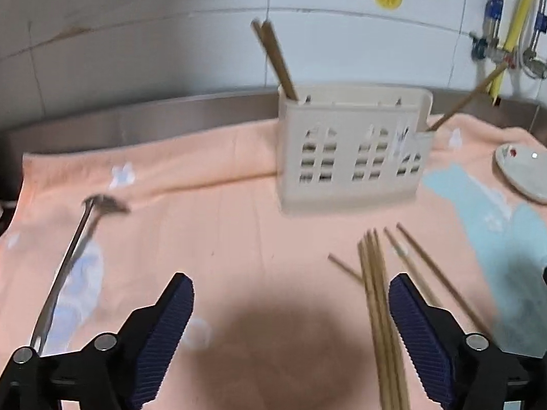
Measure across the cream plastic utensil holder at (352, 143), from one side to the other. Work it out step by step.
True span ≈ 15.1 cm
Edge pixels: (352, 84), (357, 206)
Span in the image = √((357 − 352)² + (206 − 84)²) = 122 px
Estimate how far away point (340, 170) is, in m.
0.35
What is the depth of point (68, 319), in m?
0.23
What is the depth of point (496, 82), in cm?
49.6
